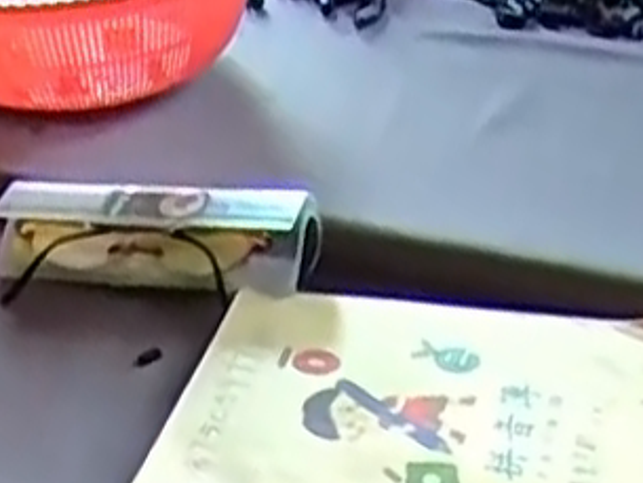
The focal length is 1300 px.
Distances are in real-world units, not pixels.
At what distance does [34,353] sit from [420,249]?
0.593 feet

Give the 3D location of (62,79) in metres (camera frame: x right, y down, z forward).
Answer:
(-0.153, -0.096, 0.763)

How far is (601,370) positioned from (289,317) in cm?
13.3

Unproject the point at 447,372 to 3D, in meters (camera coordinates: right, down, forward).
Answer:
(0.051, 0.052, 0.522)

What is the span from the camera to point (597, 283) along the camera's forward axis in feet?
1.865

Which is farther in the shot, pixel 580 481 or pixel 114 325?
pixel 114 325

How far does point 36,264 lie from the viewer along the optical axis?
0.623 metres

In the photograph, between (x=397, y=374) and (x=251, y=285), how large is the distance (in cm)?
11.0

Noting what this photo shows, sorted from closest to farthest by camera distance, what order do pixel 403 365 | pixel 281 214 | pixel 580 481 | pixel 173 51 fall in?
pixel 580 481
pixel 403 365
pixel 281 214
pixel 173 51

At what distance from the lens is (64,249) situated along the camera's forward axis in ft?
2.054

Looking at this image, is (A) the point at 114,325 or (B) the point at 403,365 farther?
(A) the point at 114,325

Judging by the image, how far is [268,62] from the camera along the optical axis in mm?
817

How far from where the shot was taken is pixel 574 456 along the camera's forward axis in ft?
1.554

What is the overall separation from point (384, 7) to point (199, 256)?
1.027 feet

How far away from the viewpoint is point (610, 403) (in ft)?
1.631

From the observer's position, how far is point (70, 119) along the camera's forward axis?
0.769 metres

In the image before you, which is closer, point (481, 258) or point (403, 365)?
point (403, 365)

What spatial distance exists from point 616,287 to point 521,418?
9.7 centimetres

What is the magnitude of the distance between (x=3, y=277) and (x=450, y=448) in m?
0.251

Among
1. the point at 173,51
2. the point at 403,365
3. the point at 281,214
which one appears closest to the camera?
the point at 403,365

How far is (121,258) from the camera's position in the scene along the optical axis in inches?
24.08

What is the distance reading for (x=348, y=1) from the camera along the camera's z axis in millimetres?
862

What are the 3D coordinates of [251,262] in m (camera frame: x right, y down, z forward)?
(-0.033, 0.010, 0.608)
